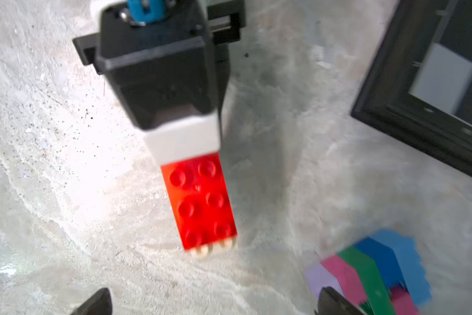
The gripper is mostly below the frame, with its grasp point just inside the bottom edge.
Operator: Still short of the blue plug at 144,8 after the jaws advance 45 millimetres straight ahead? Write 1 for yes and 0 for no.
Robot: 0
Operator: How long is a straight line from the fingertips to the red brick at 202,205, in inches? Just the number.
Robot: 2
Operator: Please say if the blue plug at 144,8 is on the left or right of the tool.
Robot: left
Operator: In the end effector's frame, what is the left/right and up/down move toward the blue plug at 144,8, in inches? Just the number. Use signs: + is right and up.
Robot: [-1, 4]
